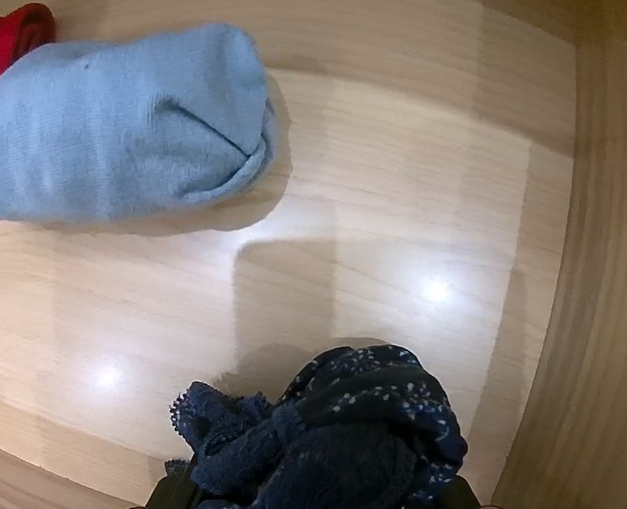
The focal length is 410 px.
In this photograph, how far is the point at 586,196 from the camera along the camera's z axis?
4.03 inches

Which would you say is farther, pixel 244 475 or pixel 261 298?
pixel 261 298

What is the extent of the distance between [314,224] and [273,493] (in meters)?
0.07

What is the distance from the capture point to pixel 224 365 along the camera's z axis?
0.11 meters

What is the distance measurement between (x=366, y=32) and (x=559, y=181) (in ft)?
0.25

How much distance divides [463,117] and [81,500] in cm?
18.5

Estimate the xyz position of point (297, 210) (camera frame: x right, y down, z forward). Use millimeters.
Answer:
(-4, -13, 114)

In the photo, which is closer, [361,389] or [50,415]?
[361,389]

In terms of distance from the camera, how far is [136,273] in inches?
4.45

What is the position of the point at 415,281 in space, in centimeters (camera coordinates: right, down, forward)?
(2.9, 0.7, 11.3)

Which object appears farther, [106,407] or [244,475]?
[106,407]

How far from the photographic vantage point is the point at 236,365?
11.2cm

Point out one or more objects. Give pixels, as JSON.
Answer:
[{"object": "bunched navy lace underwear", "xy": [321, 469]}]

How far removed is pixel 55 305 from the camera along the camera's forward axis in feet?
0.37

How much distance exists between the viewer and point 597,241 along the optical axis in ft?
0.31

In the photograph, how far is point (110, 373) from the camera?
11.1 centimetres

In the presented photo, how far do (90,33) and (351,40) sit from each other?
0.307ft

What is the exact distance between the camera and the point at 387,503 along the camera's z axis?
0.219 ft
